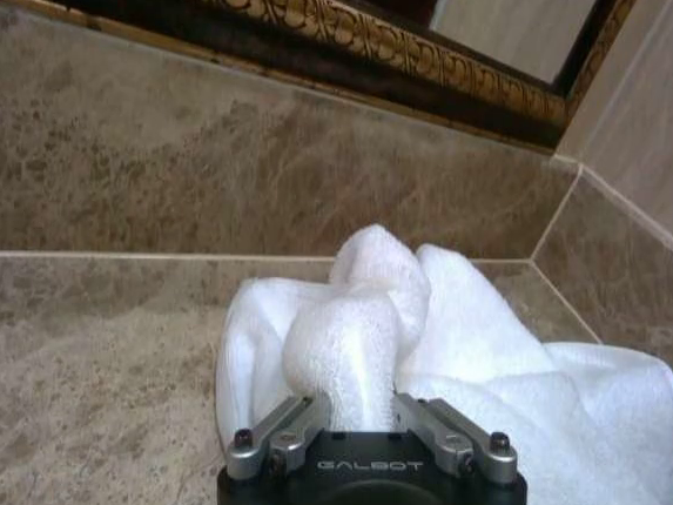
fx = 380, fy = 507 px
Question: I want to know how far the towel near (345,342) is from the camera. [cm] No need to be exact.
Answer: Around 17 centimeters.

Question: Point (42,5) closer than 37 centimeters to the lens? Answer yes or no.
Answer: yes

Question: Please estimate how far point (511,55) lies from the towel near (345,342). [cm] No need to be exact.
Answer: Around 48 centimeters.

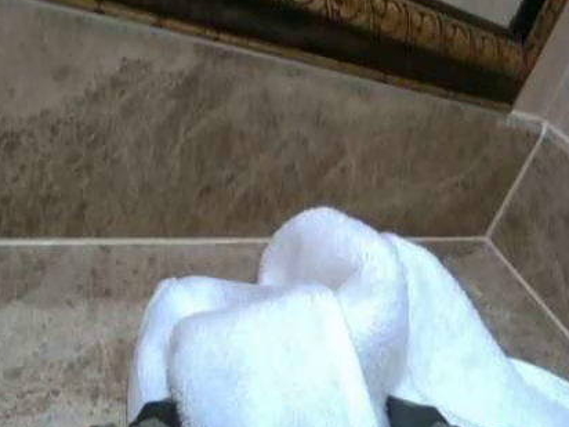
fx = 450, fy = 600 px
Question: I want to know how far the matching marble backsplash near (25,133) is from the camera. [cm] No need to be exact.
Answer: Around 24 centimeters.

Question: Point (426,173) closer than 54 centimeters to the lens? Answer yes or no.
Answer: yes

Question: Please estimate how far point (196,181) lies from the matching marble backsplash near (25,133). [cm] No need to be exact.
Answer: Around 11 centimeters.

